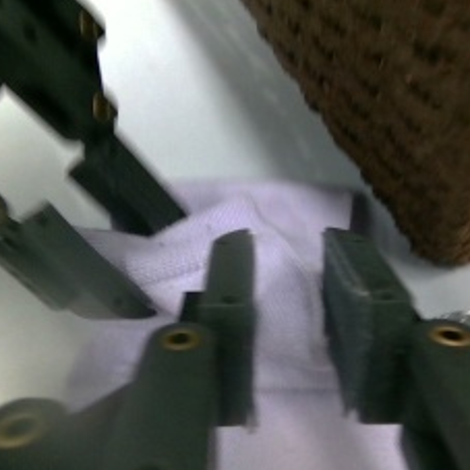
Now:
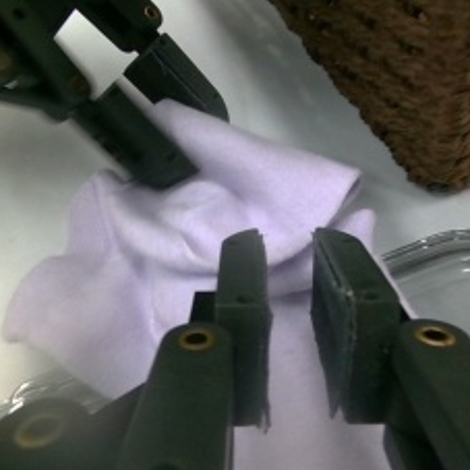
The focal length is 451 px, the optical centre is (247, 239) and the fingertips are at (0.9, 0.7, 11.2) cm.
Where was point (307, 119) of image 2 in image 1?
[305, 173]
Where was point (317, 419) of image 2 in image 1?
out of view
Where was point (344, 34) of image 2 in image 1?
[346, 92]
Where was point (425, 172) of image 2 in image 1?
[430, 248]
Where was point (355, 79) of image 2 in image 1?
[357, 141]
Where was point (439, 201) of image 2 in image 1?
[444, 274]
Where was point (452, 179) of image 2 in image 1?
[458, 257]
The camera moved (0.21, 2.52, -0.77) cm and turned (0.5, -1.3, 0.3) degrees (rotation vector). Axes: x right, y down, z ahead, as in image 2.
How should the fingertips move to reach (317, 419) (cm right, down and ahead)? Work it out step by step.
Same point in image 1: out of view, so can't triangulate
Estimated depth ≈ 12.3 cm
Right of the camera = (x − centre x) × depth ÷ focal length = (317 − 247) × 12.3 ÷ 451 = 1.9 cm
Down from the camera = (y − centre y) × depth ÷ focal length = (419 − 239) × 12.3 ÷ 451 = 4.9 cm
Offset = (right, down, depth) − fingertips = (1.9, 4.9, 12.3) − (0.9, 0.7, 11.2) = (1.0, 4.2, 1.1) cm
Between the fingers? no
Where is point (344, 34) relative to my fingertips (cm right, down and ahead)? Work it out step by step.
Same point in image 1: (346, 92)
Lens distortion: small
Corrected for the turn = (346, 92) rotated by (-0.5, 1.3, -0.3) degrees = (356, 95)
Disparity in y = 95 − 34 = 61 px
Pixels from centre = 95 − 239 = -144 px
Depth = (focal length × move down − pixels from centre × move ahead) ÷ disparity = (451 × 2.52 − (-144) × (-0.77)) ÷ 61 = (1136.52 − 110.88) ÷ 61 = 1025.64 ÷ 61 = 16.8 cm
Right of the camera = (x − centre x) × depth ÷ focal length = (344 − 247) × 16.8 ÷ 451 = 3.6 cm
Down from the camera = (y − centre y) × depth ÷ focal length = (34 − 239) × 16.8 ÷ 451 = -7.6 cm
Offset = (right, down, depth) − fingertips = (3.6, -7.6, 16.8) − (0.9, 0.7, 11.2) = (2.7, -8.3, 5.6) cm
Between the fingers? no
